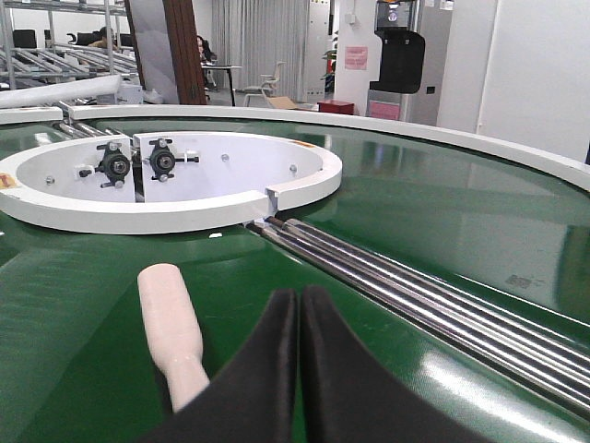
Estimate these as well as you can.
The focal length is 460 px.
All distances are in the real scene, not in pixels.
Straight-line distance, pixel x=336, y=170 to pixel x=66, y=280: 497 mm.
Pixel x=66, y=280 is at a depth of 503 mm.
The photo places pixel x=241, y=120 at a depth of 1654 mm.
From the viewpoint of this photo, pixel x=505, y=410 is 346 mm away.
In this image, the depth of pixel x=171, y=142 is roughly 1127 mm.
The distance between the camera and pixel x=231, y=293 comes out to 492 mm.
